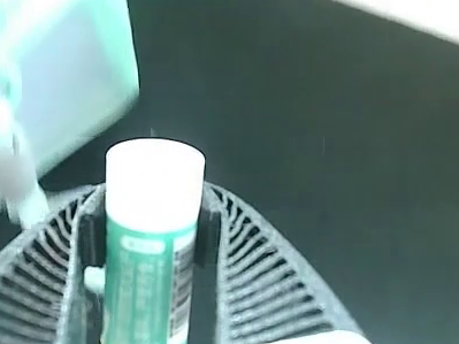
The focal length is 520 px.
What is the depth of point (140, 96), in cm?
41.3
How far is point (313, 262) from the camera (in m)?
0.325
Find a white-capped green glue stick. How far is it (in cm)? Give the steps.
Position in the image: (154, 175)
Endpoints: (106, 265), (192, 267)
Apparent span = sqrt((192 - 106)^2 + (267 - 265)^2) = 86 px
Real span: about 2.1 cm
Depth = focal length * real span / apparent span = 520 * 2.1 / 86 = 12.7 cm
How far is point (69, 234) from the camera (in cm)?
11.6
